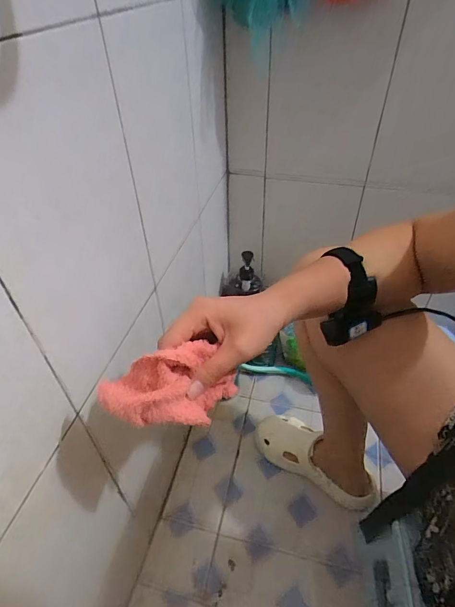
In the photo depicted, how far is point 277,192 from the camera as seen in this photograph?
81.8 cm

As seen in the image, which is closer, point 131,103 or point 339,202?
point 131,103

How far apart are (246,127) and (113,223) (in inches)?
24.62

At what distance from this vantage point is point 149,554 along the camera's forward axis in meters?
0.67

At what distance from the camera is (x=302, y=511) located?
0.74m

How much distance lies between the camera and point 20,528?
31.3cm

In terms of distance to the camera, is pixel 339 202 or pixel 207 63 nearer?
pixel 207 63

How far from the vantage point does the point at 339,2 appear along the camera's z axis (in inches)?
21.62

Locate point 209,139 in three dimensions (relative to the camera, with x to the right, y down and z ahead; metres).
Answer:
(-0.035, -0.330, 0.745)

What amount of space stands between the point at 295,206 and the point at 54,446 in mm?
686

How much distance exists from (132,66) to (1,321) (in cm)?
45.7

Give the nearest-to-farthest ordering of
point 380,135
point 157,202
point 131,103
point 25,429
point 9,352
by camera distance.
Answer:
point 9,352 < point 25,429 < point 131,103 < point 380,135 < point 157,202

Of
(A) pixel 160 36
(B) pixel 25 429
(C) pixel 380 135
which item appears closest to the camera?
(B) pixel 25 429

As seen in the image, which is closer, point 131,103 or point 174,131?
point 131,103

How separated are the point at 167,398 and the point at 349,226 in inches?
27.45

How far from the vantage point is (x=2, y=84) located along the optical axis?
234mm

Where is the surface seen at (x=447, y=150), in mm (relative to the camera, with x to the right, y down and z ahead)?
(452, -315, 759)

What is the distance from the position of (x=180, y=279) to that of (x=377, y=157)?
1.685 ft

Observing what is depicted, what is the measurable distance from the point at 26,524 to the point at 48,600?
13.5cm

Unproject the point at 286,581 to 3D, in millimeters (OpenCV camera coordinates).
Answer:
(105, 499, 663)

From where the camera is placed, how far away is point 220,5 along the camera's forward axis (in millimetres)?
634

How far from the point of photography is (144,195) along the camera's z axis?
768 mm

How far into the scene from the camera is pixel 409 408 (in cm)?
48.7
